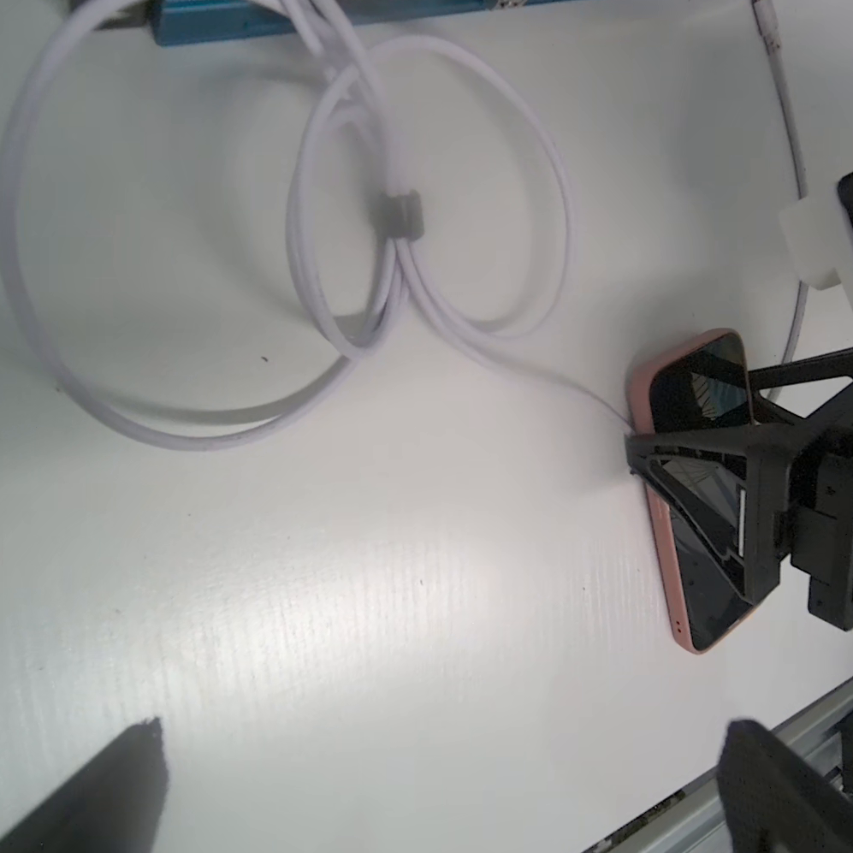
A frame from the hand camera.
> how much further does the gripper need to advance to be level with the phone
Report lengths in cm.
19.6 cm
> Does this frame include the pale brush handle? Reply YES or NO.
NO
